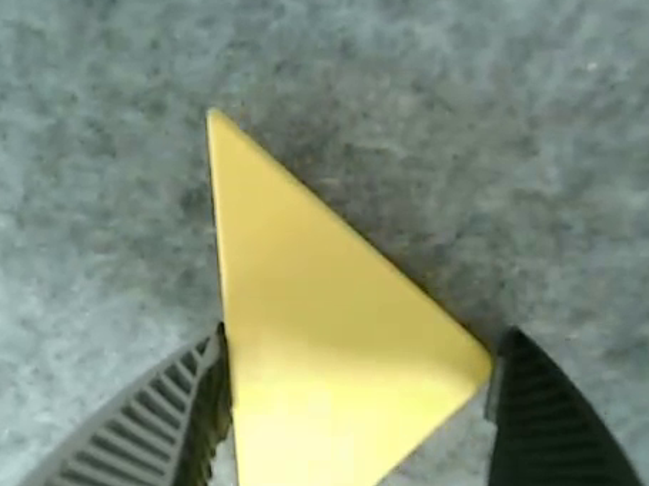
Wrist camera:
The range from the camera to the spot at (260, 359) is 11.6 centimeters.
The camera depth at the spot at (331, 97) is 11.2 centimeters.
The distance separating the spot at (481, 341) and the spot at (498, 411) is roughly 2.2 centimeters.
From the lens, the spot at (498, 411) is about 10.1 centimeters away.
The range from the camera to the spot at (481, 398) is 11.9 centimeters.
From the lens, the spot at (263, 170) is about 10.8 centimeters away.
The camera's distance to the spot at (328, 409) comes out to 11.8 centimeters.
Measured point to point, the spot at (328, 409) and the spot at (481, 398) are 2.8 centimeters apart.
